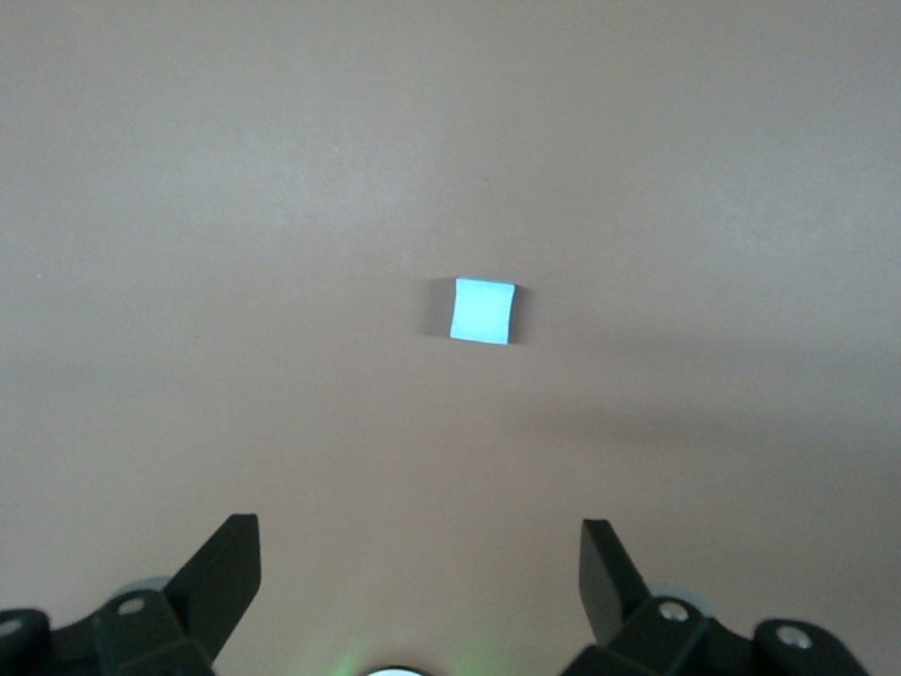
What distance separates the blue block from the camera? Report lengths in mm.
From where the picture was taken, the blue block is about 599 millimetres away.
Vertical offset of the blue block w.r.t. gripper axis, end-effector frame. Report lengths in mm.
Relative to where the jaws point in the wrist view, the blue block is 65 millimetres up.
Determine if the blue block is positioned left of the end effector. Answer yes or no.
No
